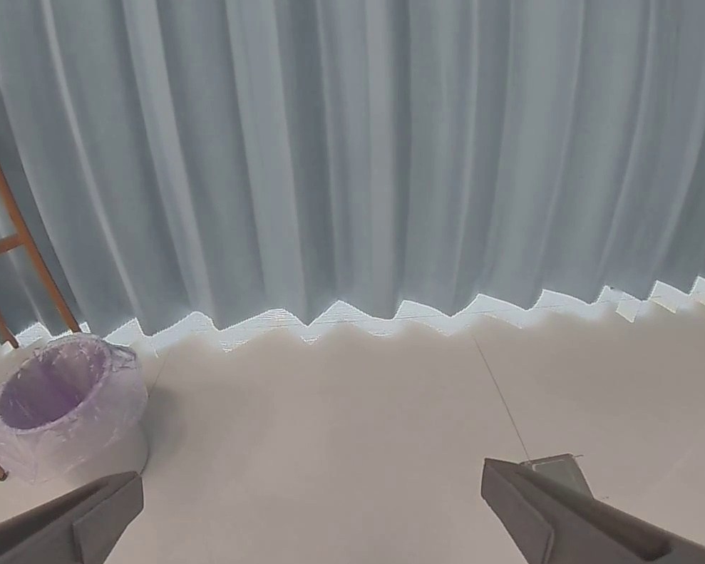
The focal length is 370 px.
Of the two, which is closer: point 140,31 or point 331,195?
point 140,31

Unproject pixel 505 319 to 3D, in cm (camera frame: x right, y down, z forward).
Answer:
(42.0, 10.0, 98.0)

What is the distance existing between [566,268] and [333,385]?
27.44 inches

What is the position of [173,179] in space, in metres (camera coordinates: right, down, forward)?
(-0.388, -0.228, 0.737)

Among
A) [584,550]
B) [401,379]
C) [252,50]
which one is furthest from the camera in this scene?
[401,379]

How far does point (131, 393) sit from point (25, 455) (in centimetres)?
19.2

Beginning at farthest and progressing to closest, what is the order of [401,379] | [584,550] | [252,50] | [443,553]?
[401,379] → [252,50] → [443,553] → [584,550]

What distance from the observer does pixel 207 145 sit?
0.738 meters

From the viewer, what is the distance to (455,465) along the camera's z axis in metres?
0.617

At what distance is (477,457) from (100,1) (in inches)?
45.47

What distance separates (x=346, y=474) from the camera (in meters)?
0.608

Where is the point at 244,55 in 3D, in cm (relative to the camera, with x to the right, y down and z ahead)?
(-20.2, -44.4, 63.9)

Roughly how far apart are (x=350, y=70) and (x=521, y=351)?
0.742m

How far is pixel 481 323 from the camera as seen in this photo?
0.972m

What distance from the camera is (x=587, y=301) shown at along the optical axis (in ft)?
3.252

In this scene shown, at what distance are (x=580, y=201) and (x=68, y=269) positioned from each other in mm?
1326

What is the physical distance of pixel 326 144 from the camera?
0.778 meters

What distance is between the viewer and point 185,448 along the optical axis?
2.132ft

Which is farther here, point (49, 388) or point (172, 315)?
point (172, 315)

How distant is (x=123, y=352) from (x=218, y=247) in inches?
14.69

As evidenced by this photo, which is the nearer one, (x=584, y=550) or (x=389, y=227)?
(x=584, y=550)

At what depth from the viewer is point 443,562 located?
18.41 inches

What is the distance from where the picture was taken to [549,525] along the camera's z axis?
0.067m
